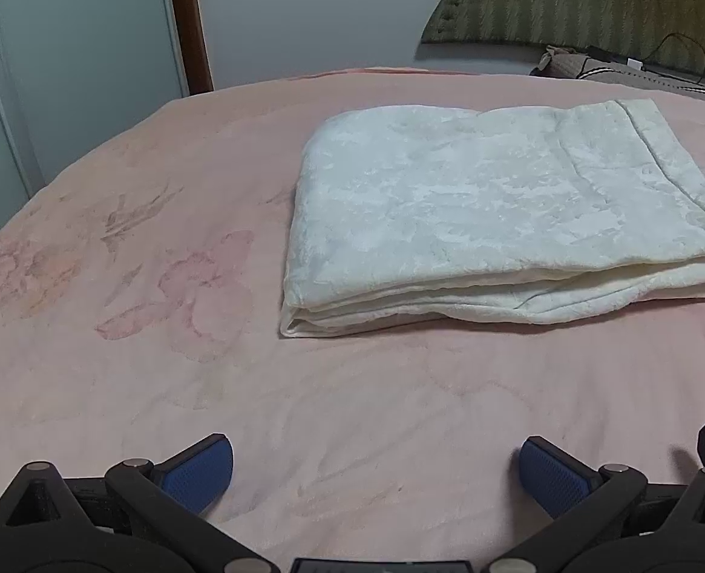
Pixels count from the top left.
The point at x=465, y=453 is how far from the camera?
A. 144 mm
B. 66 mm

A

Camera-wise, the point at x=577, y=533 or the point at x=526, y=394, which is closer?
A. the point at x=526, y=394
B. the point at x=577, y=533

B

Quick one: the point at x=237, y=464 nearer the lens than the point at x=94, y=63?
A. No
B. Yes

B

What's the distance from my viewpoint to the point at x=427, y=256?
A. 182 mm
B. 296 mm

A

